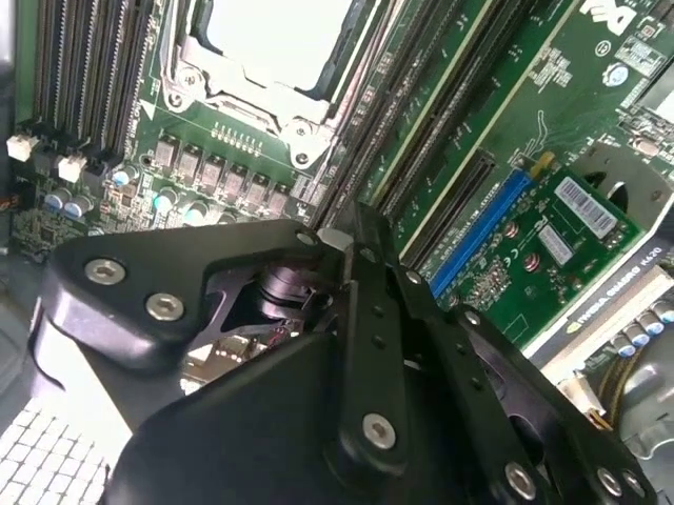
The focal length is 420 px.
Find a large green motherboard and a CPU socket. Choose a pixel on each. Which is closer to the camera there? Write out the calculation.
Large green motherboard: at (195, 149), depth ~ 17.8 cm
CPU socket: at (275, 63), depth ~ 15.4 cm
Compare the depths: 15.4 < 17.8
Closer to the camera: CPU socket
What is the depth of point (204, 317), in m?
0.078
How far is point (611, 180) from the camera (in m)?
0.133
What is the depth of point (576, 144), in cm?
17.0
